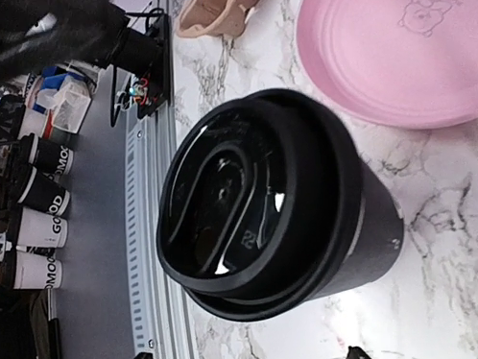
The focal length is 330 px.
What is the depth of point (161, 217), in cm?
13.0
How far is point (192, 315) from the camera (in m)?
0.299
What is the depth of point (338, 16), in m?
0.236
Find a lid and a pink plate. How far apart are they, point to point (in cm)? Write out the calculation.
Lid: at (242, 202), depth ≈ 10.6 cm
Pink plate: at (418, 51), depth ≈ 18.7 cm
Difference in the image plane ≈ 15.5 cm
Depth difference = 18.7 − 10.6 = 8.1 cm
Straight-line distance = √(difference in the image plane² + depth difference²) = √(15.5² + 8.1²) = 17.5 cm
